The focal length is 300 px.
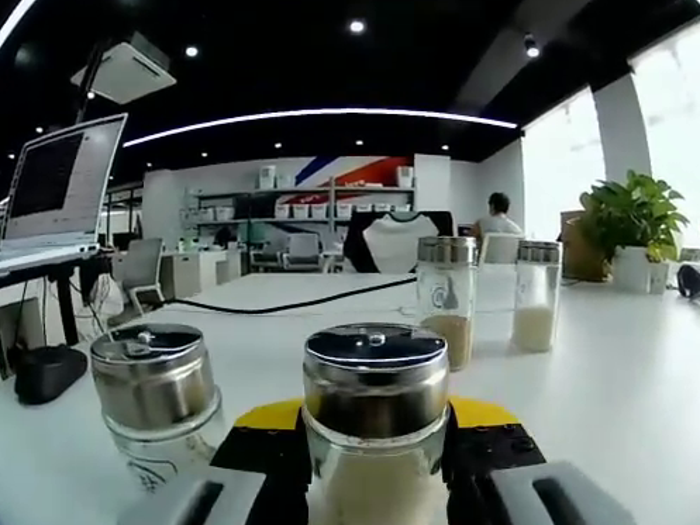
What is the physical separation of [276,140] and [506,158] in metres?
3.992

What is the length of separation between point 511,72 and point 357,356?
3559 millimetres

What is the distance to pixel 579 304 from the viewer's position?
1.539 feet

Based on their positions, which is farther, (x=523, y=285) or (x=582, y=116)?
(x=582, y=116)

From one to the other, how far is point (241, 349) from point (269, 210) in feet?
11.671

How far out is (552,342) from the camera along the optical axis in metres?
0.270

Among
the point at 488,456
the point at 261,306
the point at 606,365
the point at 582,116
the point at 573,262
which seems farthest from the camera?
the point at 582,116

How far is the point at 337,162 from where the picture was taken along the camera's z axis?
5.127m

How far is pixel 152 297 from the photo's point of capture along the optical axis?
5.973 ft

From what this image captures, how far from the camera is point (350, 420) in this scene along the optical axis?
7.1 cm

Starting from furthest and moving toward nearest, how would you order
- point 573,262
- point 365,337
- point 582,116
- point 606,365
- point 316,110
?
1. point 316,110
2. point 582,116
3. point 573,262
4. point 606,365
5. point 365,337

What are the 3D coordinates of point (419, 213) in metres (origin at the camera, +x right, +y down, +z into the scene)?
(0.291, -0.211, 1.223)

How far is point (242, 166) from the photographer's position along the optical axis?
5097 millimetres

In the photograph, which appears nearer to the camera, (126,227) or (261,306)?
(261,306)

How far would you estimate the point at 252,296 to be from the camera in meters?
0.622

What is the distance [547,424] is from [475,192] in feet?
17.984

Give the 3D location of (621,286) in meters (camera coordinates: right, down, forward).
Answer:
(0.789, 0.065, 0.591)

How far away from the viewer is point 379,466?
0.070 metres

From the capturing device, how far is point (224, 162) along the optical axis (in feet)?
16.685

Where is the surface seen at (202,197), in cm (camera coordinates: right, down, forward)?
(-279.8, -121.3, 498.9)

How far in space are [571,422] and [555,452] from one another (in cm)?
3.8

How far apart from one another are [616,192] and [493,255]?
66.70 inches

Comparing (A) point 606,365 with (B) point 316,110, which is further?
(B) point 316,110
